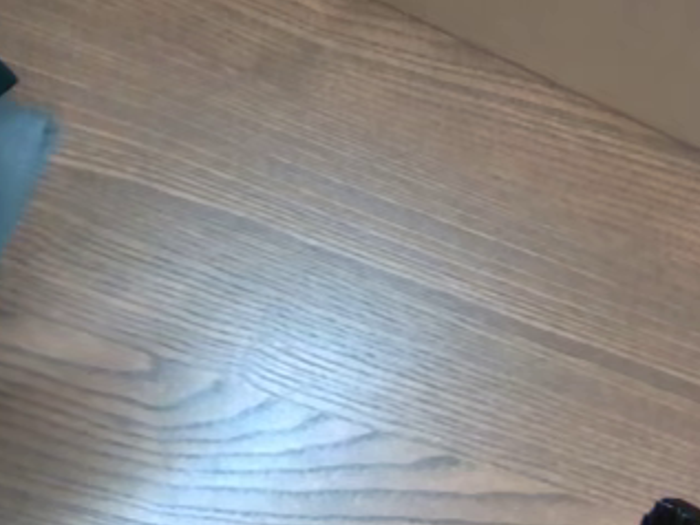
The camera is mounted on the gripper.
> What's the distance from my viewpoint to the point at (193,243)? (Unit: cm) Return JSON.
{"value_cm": 39.4}
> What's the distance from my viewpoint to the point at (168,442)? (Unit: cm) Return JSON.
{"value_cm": 37.2}
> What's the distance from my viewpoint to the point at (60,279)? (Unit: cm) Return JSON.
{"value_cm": 36.8}
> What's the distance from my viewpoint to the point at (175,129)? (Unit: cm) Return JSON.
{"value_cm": 40.2}
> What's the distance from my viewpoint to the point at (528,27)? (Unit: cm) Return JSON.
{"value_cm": 43.9}
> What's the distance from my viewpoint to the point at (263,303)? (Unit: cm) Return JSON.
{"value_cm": 40.1}
